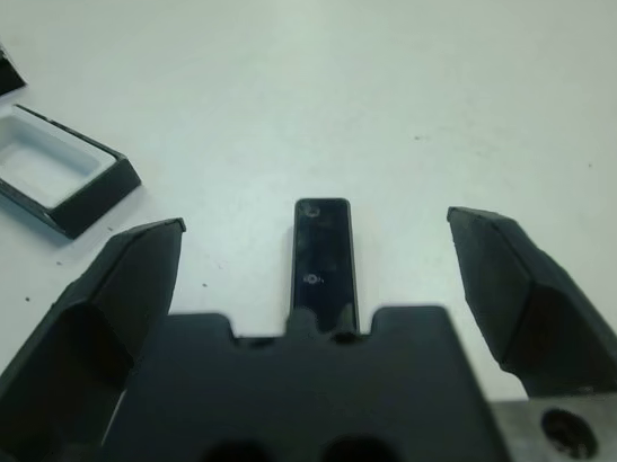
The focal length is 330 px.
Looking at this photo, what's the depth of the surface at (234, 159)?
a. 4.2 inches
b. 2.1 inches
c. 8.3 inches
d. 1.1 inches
c
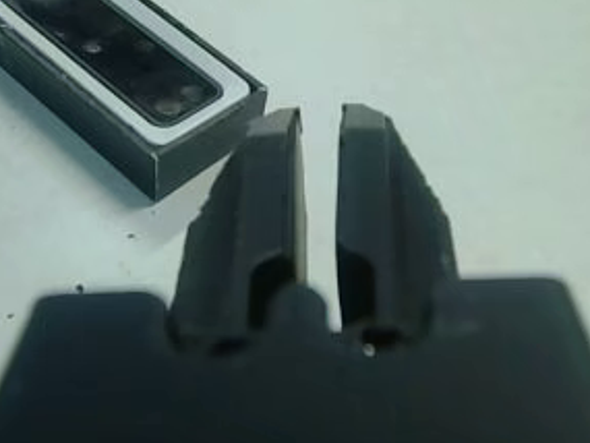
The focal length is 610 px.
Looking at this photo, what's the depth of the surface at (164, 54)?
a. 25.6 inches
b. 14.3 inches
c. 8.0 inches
c
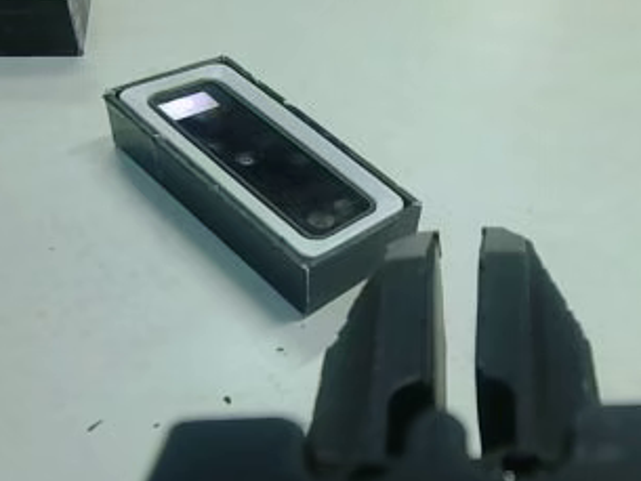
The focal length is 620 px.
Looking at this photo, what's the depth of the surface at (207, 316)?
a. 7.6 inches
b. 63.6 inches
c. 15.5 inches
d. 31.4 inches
a
